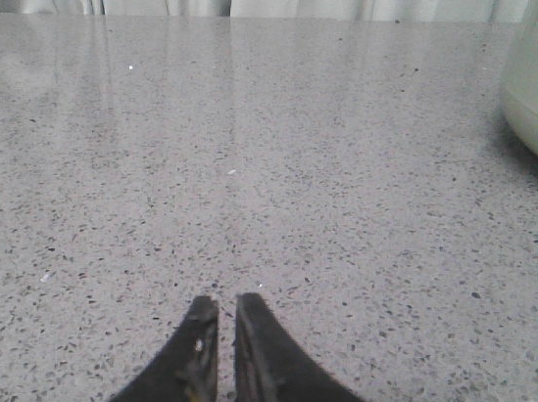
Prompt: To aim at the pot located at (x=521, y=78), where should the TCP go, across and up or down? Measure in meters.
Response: 0.162 m right / 0.049 m up

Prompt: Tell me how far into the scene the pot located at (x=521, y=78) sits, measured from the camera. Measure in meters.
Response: 0.263 m

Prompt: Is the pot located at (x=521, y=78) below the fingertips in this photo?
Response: no

